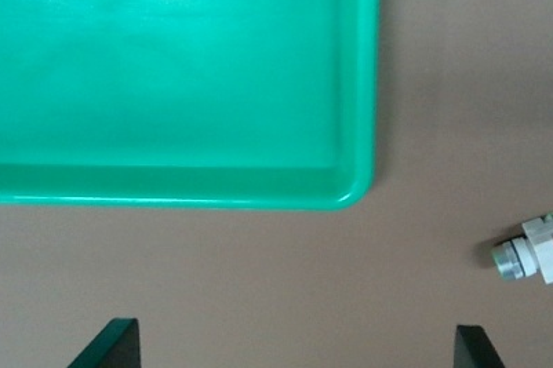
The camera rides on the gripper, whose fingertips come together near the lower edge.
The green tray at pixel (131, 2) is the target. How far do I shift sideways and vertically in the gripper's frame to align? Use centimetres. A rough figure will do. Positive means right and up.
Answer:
[-11, 14]
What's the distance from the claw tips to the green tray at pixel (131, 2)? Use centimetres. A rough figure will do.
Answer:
25
